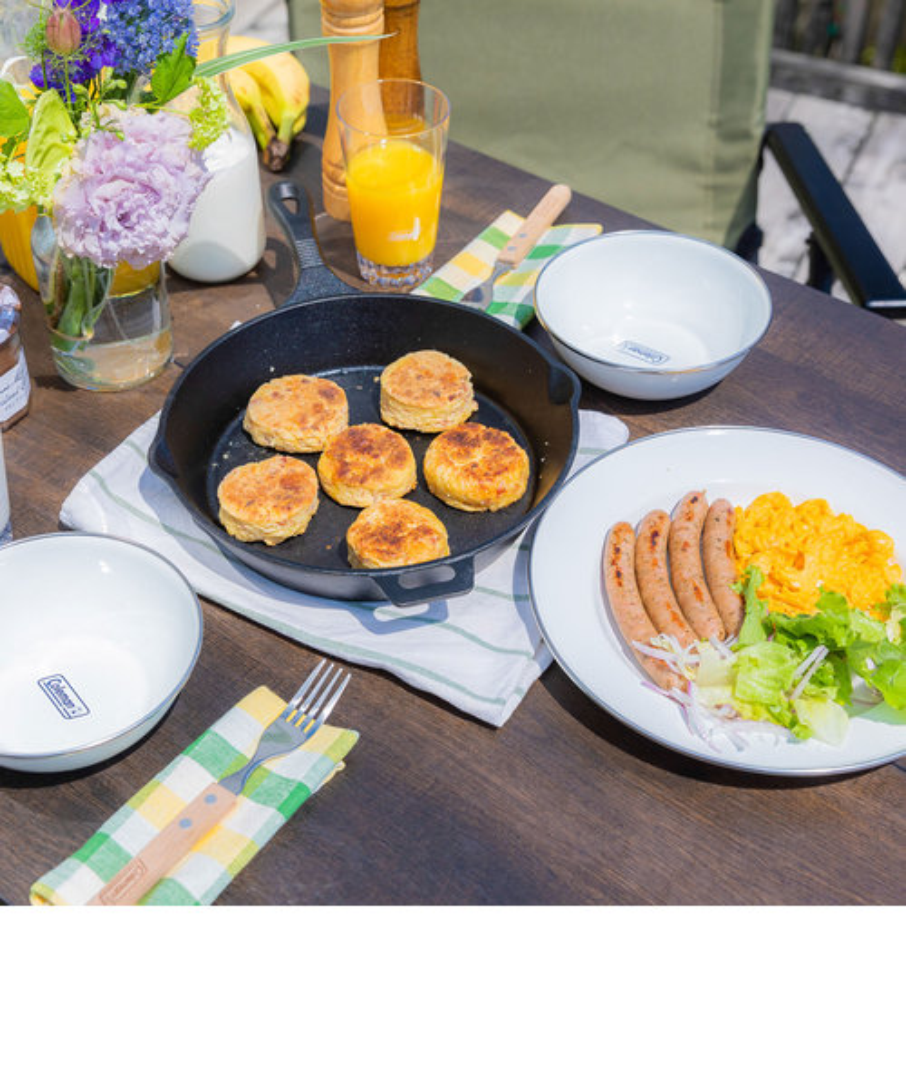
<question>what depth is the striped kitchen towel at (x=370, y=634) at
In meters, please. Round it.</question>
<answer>Approximately 0.91m.</answer>
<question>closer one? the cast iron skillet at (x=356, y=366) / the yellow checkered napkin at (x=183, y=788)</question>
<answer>The yellow checkered napkin.</answer>
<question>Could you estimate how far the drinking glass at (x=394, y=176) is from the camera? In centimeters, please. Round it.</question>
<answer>Approximately 112cm.</answer>
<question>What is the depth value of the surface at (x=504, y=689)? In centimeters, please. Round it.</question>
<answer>Its depth is about 88cm.</answer>
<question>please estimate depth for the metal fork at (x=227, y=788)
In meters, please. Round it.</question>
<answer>Estimated at 0.83m.</answer>
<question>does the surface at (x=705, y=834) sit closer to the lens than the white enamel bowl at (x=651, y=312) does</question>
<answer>yes</answer>
